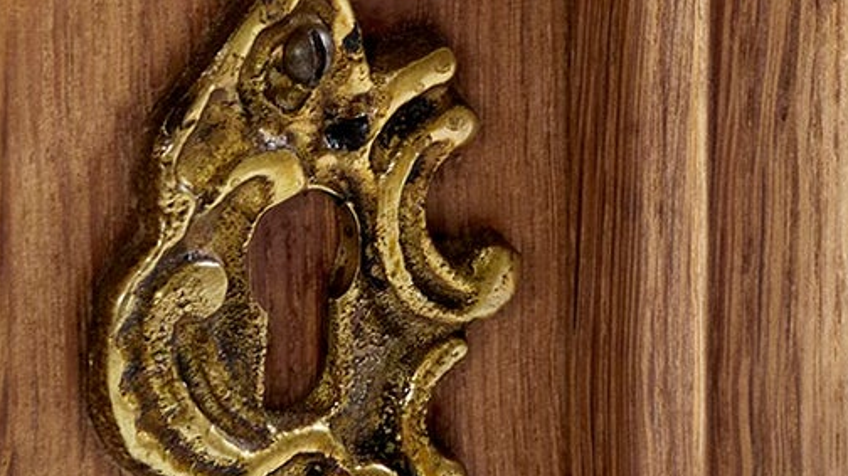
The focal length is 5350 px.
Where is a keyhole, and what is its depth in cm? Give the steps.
Position in the image: (300, 286)
Opposite edges: (285, 402), (312, 192)
Size in the image = sqrt((312 - 285)^2 + (402 - 192)^2) = 212 px
Real size: about 2.0 cm
Distance = focal length * real size / size in the image = 5350 * 2.0 / 212 = 50.5 cm
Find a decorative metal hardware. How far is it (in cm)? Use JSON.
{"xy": [209, 327], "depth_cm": 50.4}
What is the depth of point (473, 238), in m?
0.520
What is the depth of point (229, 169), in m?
0.500
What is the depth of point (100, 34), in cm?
49.3
